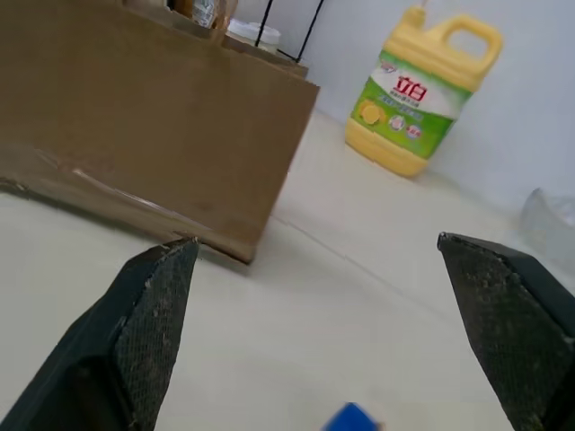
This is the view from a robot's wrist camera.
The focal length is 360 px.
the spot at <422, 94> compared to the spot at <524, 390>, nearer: the spot at <524, 390>
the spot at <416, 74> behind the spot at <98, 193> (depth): 253 mm
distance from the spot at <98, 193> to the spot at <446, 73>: 439 mm
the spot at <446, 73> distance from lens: 456 mm
